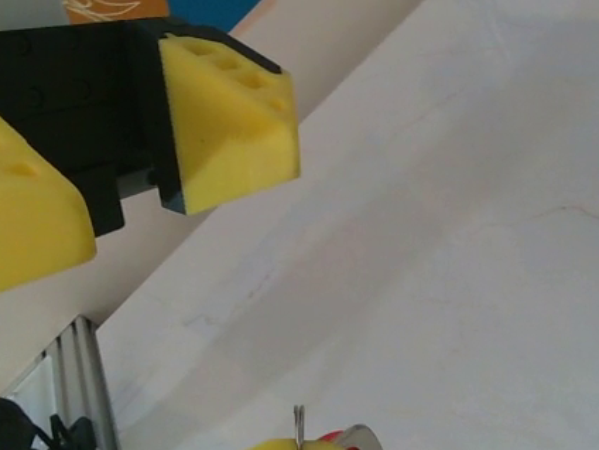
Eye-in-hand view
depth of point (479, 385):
34.3 centimetres
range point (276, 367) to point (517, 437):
21.4 centimetres
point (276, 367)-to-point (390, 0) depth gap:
33.4 centimetres
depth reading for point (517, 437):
30.8 centimetres
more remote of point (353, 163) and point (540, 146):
point (353, 163)
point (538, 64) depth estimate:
51.7 centimetres
